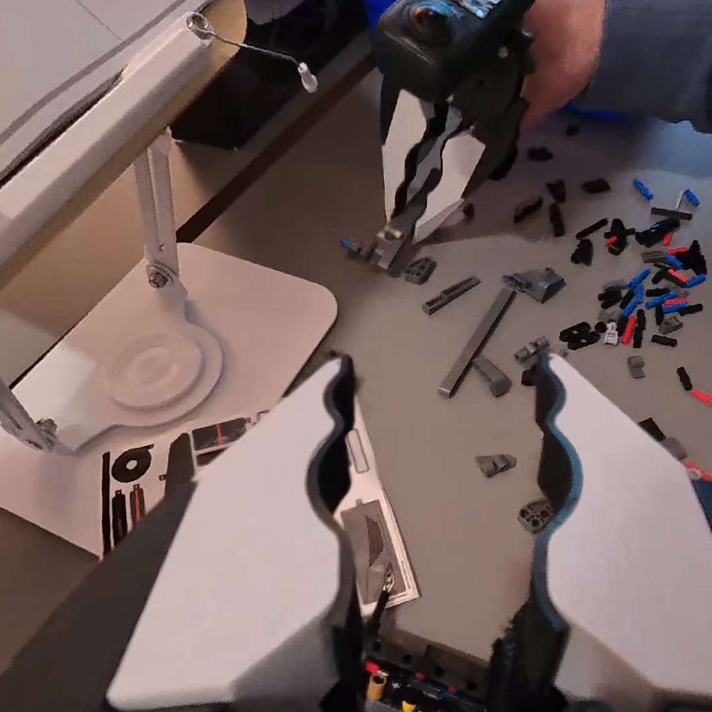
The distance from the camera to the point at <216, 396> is 38 cm.
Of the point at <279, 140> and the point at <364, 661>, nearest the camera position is the point at <364, 661>.
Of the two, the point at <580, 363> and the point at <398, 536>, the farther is the point at <580, 363>.
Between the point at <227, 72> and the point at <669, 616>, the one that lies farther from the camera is the point at <227, 72>.
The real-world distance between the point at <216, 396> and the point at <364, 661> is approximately 20 cm.
